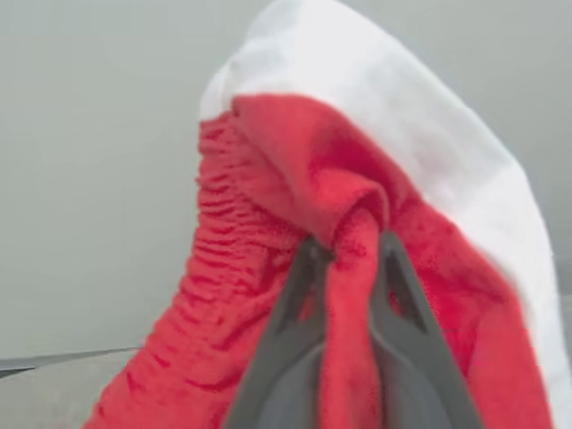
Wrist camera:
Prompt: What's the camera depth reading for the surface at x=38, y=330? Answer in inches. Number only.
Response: 29.7

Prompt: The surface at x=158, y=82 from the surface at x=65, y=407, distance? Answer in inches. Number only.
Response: 11.9

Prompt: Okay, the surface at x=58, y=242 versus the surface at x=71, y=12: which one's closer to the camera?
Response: surface at x=71, y=12

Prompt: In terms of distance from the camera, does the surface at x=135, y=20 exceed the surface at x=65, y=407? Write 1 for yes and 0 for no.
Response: 1

